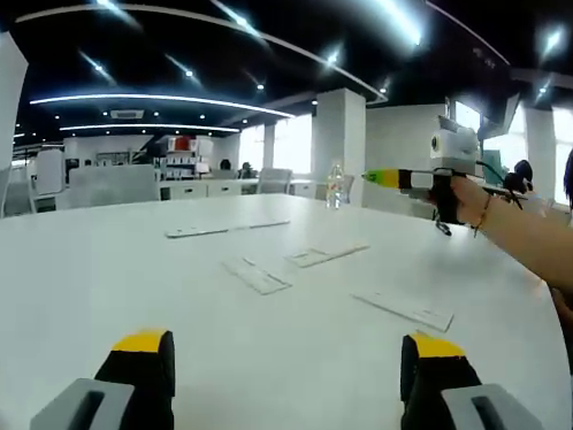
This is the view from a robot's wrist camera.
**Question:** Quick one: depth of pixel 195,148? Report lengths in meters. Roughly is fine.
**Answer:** 5.5 m

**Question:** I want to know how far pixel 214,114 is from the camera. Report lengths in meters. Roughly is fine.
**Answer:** 5.7 m

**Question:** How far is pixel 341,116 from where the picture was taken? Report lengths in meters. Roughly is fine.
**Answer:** 4.1 m

